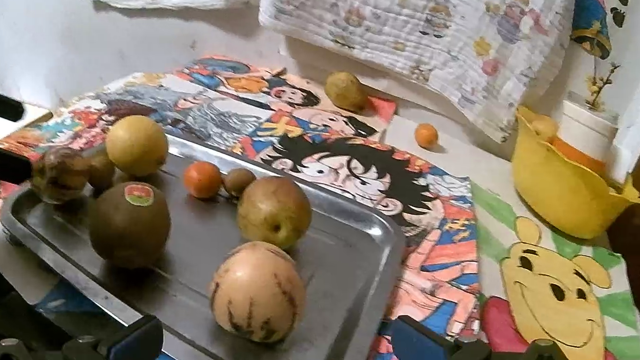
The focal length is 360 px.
Input: What's the length of the vector from the tray at <347, 256> to the tan fruit at <255, 288>?
Output: Around 12 centimetres.
Input: Check whether the width of the tan fruit at <255, 288> is under 6 centimetres. Yes or no?
Output: Yes.
Input: What's the range from the camera to the tan fruit at <255, 288>?
Output: Around 17 centimetres.
